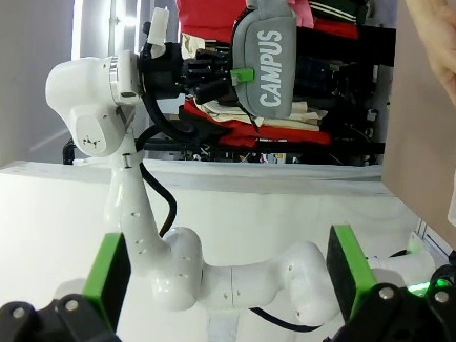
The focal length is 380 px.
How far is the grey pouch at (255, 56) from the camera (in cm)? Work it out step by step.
Physical size ≈ 9.9 cm
Edges: (232, 56), (295, 56)
Size in pixels = 295 - 232 = 63 px
Distance = focal length × physical size / size in pixels = 380 × 9.9 / 63 = 59.7 cm
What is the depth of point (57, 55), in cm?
264.2
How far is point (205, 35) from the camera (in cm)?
188.3
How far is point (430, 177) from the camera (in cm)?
72.7
